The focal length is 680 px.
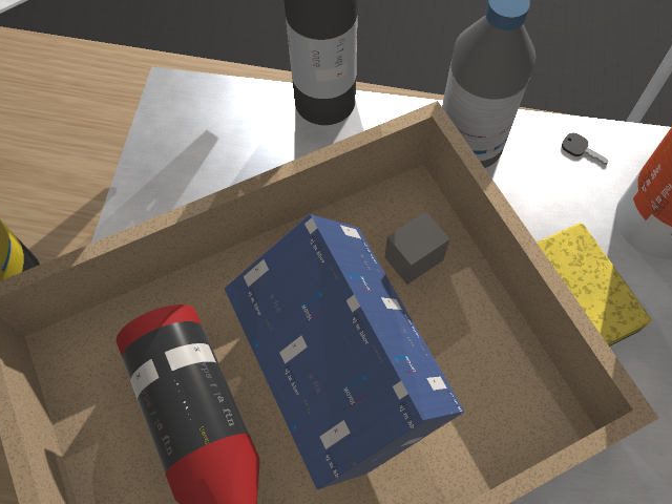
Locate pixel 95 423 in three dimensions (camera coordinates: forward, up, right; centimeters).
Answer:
(53.2, -13.3, -18.7)

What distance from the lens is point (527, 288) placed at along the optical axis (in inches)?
21.04

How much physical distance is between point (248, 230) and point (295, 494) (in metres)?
0.219

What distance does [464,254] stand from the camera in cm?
59.2

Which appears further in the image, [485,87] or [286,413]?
[485,87]

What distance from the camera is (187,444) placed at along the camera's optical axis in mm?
462

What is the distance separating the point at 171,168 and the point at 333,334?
0.266 metres

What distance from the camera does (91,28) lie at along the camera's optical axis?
6.381 feet

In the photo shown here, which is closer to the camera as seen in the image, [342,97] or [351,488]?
[351,488]

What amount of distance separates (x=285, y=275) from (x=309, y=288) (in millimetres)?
24

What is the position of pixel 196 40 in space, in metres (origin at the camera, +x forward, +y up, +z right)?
(1.923, 0.595, -0.391)

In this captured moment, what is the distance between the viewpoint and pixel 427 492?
0.506 meters

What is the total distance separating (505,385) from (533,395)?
0.023 m

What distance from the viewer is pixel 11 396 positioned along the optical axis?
0.472m

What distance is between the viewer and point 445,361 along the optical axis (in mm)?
550

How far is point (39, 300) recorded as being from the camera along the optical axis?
529 mm

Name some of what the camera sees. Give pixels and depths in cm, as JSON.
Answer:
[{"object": "block", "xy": [416, 248], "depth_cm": 55.0}, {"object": "bottle", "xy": [489, 78], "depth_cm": 52.2}, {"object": "box", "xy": [339, 351], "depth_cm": 45.9}]
